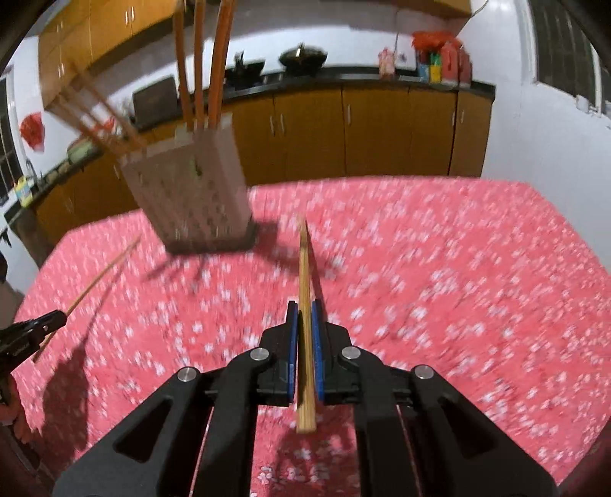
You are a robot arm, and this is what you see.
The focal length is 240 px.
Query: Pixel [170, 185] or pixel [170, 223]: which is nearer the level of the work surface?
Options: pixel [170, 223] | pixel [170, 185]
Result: pixel [170, 223]
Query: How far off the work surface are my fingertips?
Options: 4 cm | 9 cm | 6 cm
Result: 6 cm
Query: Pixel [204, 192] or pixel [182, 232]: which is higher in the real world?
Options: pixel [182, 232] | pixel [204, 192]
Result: pixel [204, 192]
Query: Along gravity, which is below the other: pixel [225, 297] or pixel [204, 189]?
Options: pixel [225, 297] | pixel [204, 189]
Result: pixel [225, 297]
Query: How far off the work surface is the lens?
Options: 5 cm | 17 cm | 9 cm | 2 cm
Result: 17 cm
